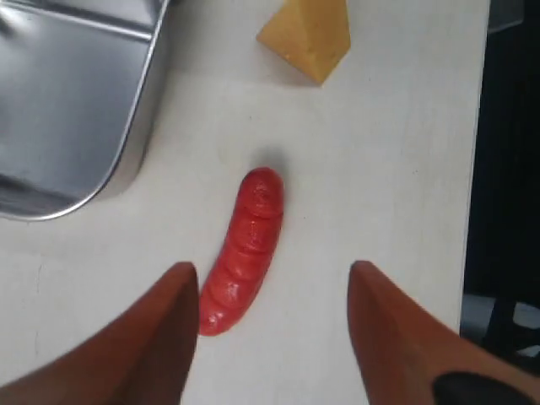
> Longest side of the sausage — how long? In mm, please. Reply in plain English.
93 mm, roughly.
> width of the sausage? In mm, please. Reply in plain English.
I'd say 27 mm.
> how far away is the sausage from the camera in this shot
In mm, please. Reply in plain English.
It's about 217 mm away.
